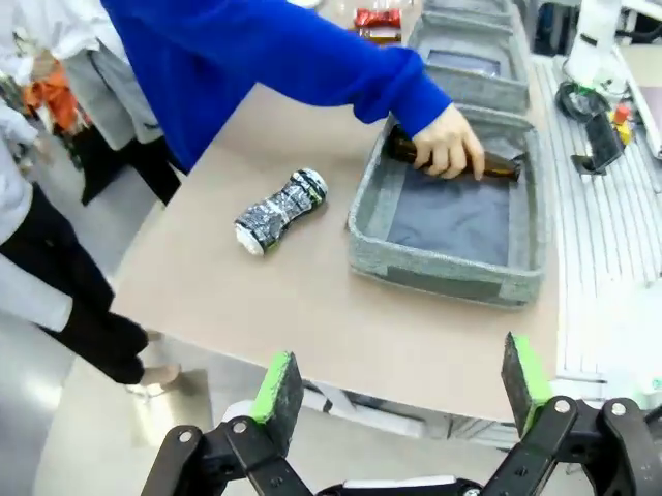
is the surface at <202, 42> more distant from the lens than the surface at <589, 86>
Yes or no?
no
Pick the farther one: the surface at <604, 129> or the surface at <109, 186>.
the surface at <109, 186>
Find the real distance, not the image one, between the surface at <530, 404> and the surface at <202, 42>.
49.5 cm
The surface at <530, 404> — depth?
9.7 cm
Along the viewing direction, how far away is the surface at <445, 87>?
54.0 cm
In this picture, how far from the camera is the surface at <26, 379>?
130.0 cm
